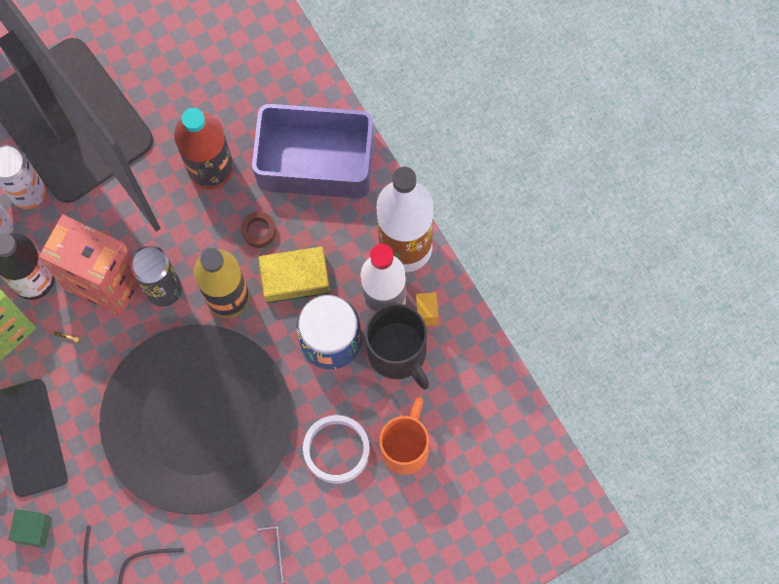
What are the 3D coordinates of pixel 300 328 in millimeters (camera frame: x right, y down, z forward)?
(-121, 50, 2235)

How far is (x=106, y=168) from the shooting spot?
7.856ft

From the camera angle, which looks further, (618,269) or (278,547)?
(618,269)

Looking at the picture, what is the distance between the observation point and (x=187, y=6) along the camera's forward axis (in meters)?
2.471

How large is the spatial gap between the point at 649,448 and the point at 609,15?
861mm

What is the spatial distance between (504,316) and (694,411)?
0.389 meters

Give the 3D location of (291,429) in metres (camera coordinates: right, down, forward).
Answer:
(-0.137, 0.193, 2.298)

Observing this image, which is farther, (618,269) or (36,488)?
(618,269)

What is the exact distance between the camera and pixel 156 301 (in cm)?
231.6

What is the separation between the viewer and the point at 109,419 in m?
2.290

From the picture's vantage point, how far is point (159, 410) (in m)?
2.305

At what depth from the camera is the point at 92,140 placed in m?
2.189

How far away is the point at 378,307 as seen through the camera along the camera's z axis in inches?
89.14

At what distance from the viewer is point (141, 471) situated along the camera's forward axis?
7.462ft

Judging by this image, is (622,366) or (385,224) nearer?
(385,224)

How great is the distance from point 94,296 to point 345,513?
46.0 centimetres

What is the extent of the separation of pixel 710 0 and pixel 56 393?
5.245ft
